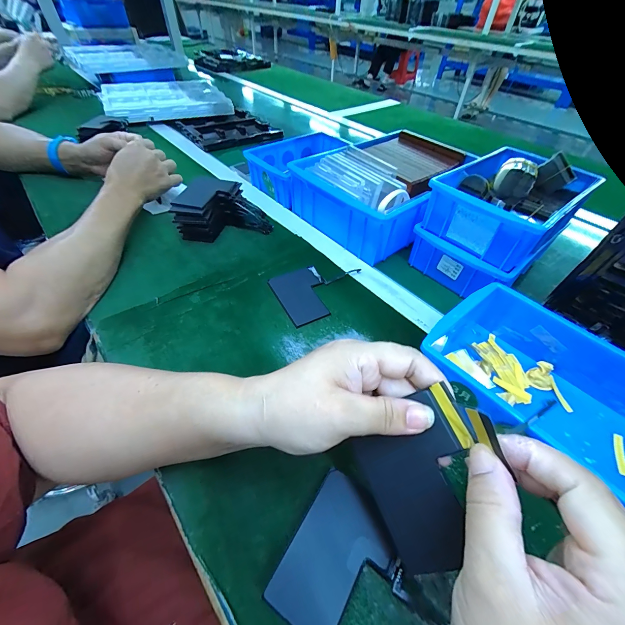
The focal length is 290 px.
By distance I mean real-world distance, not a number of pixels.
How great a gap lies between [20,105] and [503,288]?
1.158 meters

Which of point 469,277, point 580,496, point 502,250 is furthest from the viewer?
point 469,277

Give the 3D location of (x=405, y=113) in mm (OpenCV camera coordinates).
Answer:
(324, -697, 1021)

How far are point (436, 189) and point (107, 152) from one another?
21.01 inches

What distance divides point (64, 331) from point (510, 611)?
1.317 ft

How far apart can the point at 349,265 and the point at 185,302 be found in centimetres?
22.1

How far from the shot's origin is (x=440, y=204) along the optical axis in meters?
0.353

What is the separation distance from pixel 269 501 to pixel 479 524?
15.8 centimetres

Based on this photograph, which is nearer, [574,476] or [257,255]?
[574,476]

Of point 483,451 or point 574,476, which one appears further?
point 483,451

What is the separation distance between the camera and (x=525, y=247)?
30.9cm

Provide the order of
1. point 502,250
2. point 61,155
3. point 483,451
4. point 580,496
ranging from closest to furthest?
point 580,496 → point 483,451 → point 502,250 → point 61,155

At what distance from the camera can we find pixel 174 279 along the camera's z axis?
38.3 cm

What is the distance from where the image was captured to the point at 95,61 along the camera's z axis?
97.7cm

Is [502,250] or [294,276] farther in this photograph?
[294,276]

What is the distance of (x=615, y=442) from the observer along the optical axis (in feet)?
0.839

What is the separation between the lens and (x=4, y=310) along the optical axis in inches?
11.04

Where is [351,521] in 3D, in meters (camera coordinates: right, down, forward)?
(0.028, 0.148, 0.207)

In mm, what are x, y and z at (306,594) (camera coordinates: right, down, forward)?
(-4, 174, 180)

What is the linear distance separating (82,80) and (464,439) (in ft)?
5.407

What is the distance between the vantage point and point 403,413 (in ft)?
0.534

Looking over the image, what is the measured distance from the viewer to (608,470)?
0.788ft

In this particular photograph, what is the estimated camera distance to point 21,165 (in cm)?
55.9
